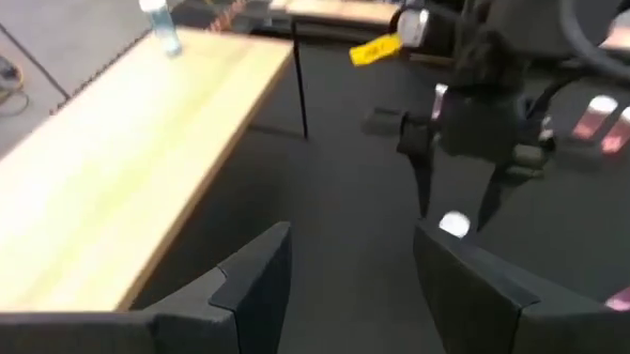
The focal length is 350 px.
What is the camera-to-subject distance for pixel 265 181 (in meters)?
0.472

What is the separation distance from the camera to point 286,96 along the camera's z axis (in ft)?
1.886

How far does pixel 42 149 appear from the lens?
1.093 feet

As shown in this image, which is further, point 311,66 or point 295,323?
point 311,66

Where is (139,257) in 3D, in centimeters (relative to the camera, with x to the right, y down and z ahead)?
(-12.7, 5.8, 25.5)

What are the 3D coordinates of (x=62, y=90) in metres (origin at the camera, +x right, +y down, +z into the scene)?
(-1.478, -0.508, 2.053)

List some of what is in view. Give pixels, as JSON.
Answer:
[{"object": "white-capped bottle", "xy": [452, 225]}]

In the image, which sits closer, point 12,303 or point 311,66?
point 12,303

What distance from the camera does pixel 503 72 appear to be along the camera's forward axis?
9.83 inches

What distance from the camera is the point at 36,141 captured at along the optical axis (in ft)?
1.116

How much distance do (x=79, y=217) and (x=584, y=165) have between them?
1.865 ft

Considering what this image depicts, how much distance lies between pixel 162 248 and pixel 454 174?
357 millimetres

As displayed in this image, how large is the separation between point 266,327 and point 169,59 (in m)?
0.414

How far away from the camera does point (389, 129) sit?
301 mm

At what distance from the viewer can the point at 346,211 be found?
0.432 meters

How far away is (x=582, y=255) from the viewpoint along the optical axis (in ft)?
1.212

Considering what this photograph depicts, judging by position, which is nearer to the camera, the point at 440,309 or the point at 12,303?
the point at 440,309

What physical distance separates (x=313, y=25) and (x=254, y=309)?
698mm
